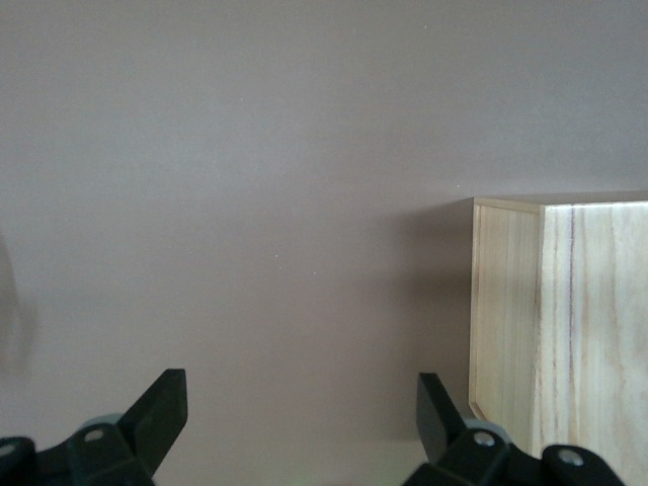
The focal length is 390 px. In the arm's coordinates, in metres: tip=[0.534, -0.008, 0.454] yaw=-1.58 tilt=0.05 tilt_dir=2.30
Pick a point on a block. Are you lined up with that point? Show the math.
Block: at (559, 309)
Going straight down, the gripper lands at: (330, 252)
Gap right in the picture ≈ 0.243 m
Gap up in the picture ≈ -0.036 m
Picture right, in the arm's axes = (cos(yaw), sin(yaw)) = (cos(-1.58), sin(-1.58)) = (-0.009, -1.000)
Picture up, in the arm's axes = (-sin(yaw), cos(yaw)) = (1.000, -0.009)
Move = gap right × picture right + gap up × picture up = 0.243 × (-0.009, -1.000) + (-0.036) × (1.000, -0.009) = (-0.038, -0.243) m
Target = tip + move = (0.534, -0.008) + (-0.038, -0.243) = (0.496, -0.251) m
Distance to move = √((-0.038)² + (-0.243)²) = 0.246 m
Lined up (within 0.02 m)? 0.246 ≥ 0.02, so no
